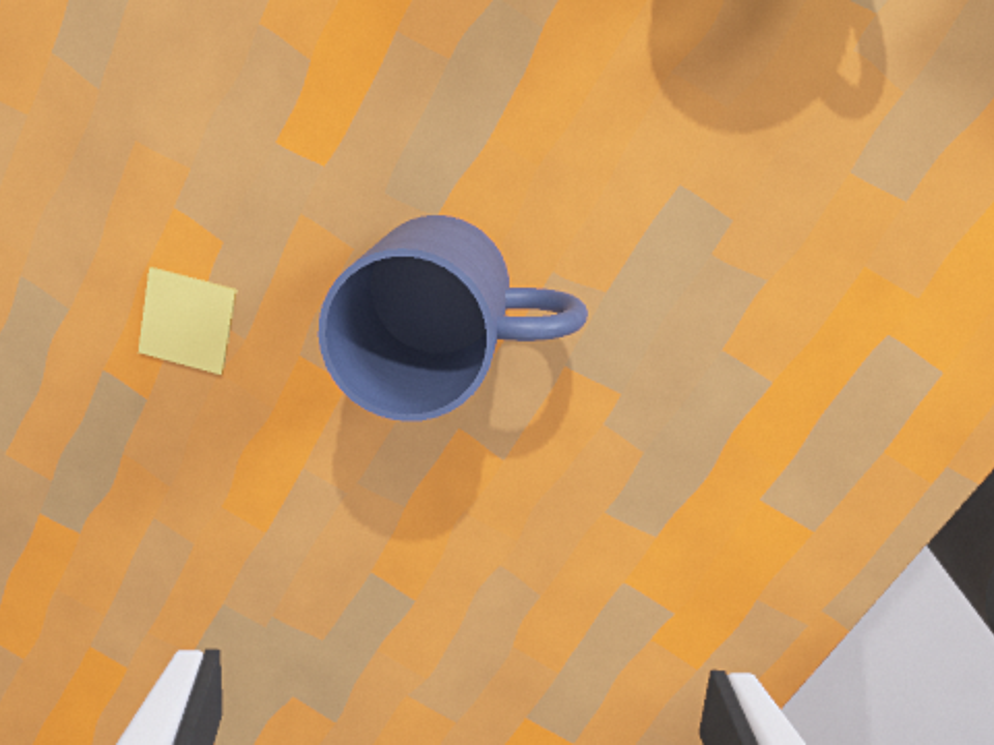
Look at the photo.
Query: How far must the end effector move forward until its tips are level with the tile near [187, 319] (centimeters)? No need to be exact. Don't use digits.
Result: thirty-four centimetres
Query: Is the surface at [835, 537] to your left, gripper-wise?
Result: no
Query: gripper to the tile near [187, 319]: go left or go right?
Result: left
